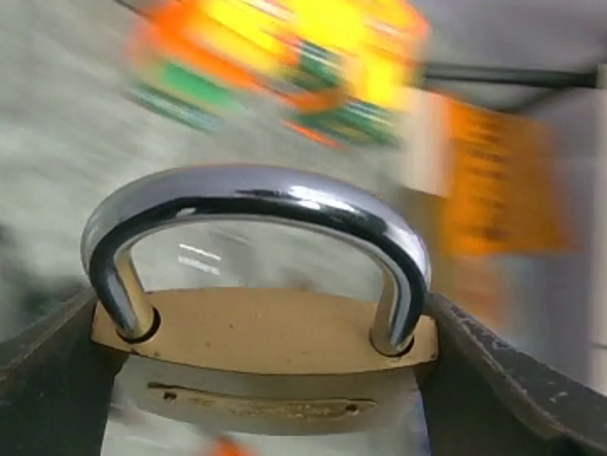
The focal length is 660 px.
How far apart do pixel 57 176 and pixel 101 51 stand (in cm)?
8.5

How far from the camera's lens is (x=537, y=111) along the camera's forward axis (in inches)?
29.89

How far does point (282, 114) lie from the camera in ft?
1.75

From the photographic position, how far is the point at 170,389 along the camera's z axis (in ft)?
0.43

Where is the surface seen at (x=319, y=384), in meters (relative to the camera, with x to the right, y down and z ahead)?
(0.003, 0.030, 0.127)

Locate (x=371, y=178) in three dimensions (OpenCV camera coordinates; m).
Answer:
(0.064, -0.047, 0.623)

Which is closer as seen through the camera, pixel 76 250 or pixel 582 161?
pixel 76 250

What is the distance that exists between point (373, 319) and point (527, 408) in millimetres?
54

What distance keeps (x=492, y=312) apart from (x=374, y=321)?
57.6 cm

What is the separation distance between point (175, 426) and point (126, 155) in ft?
0.63

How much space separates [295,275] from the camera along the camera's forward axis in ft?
1.80

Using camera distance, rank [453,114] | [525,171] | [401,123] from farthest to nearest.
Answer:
[525,171]
[453,114]
[401,123]

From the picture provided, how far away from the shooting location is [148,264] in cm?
44.3

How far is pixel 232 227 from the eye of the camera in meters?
0.50

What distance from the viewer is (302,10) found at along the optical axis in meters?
0.45

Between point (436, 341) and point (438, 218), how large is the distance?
0.52 metres

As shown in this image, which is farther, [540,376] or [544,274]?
[544,274]

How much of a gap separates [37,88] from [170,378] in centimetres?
30.6

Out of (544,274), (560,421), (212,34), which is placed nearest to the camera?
(560,421)

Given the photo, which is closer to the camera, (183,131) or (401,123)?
(183,131)

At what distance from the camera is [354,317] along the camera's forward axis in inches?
5.25

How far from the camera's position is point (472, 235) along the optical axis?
25.50 inches

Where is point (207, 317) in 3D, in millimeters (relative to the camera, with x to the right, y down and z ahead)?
(-19, 18, 130)
